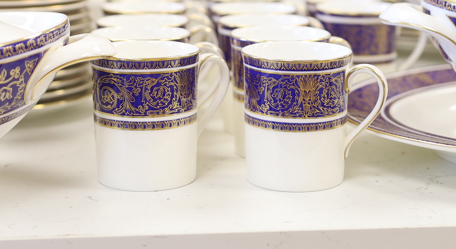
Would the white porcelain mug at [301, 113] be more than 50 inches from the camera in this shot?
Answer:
no
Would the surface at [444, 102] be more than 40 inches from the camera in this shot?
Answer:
no
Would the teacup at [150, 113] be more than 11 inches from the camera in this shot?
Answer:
yes
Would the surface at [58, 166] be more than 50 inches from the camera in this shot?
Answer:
no
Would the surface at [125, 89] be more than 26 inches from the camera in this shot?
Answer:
no
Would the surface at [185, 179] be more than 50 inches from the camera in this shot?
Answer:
no
